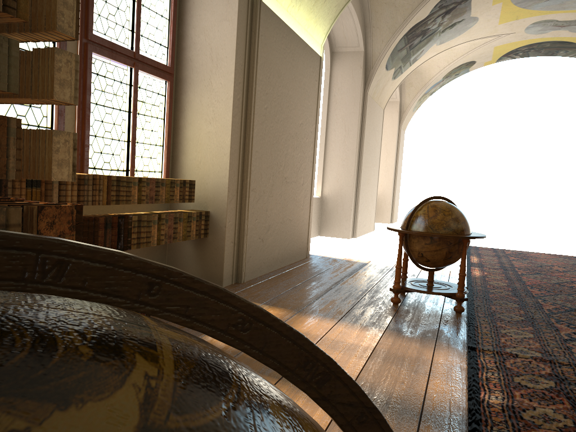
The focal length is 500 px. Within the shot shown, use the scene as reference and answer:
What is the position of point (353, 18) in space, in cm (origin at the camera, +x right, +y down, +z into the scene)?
(168, -532, 1280)

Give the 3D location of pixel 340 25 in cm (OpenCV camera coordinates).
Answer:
(139, -529, 1317)

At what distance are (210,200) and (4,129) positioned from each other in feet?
14.7

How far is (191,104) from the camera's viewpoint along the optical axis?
268 inches

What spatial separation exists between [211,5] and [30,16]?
4.43 metres

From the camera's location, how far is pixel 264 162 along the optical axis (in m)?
7.58

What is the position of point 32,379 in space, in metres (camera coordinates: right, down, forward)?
(-0.14, 0.08, 0.27)

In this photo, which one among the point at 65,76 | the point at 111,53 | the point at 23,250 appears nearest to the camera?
the point at 23,250

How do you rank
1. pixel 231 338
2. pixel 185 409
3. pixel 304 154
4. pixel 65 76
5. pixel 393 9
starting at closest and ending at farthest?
pixel 185 409
pixel 231 338
pixel 65 76
pixel 304 154
pixel 393 9

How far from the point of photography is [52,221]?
2623mm

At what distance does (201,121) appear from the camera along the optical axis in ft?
22.2

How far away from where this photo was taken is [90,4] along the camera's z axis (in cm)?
518

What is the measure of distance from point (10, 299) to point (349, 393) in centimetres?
31

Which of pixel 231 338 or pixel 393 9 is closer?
pixel 231 338

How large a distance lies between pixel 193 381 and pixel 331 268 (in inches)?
342

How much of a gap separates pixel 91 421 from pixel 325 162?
14239mm

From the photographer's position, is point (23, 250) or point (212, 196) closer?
point (23, 250)

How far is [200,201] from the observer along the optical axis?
270 inches

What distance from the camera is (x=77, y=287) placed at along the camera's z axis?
0.37m

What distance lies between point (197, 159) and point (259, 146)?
39.3 inches

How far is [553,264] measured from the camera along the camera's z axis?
1139 centimetres

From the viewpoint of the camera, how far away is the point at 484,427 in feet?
10.4

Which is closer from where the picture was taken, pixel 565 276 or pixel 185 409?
pixel 185 409
